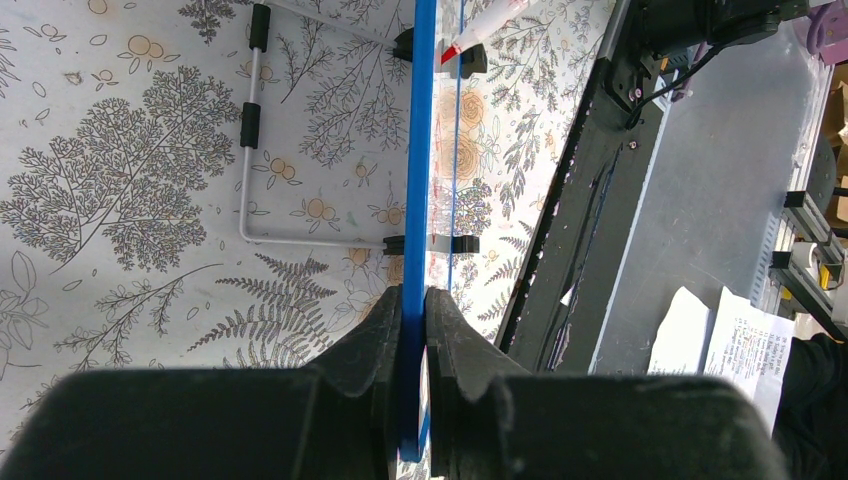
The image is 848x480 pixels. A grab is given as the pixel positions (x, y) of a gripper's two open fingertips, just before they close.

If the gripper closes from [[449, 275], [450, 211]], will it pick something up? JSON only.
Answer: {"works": true}

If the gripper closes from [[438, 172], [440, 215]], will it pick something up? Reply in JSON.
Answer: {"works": false, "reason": "misses"}

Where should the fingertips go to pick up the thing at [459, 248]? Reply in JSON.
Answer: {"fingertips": [[452, 264], [453, 222]]}

